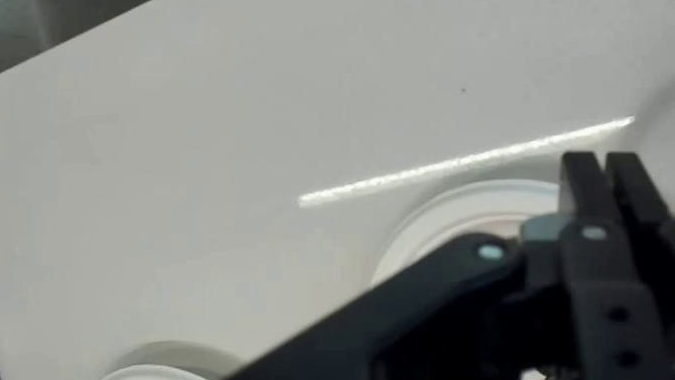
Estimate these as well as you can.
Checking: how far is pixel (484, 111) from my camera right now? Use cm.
Roughly 25.3 cm.

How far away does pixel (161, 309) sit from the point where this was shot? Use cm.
Roughly 39.7 cm.

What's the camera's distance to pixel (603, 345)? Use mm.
Roughly 89 mm.

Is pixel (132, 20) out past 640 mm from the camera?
No.

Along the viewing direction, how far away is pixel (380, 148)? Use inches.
Roughly 11.3 in.

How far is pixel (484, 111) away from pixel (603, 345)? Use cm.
Roughly 17.2 cm.

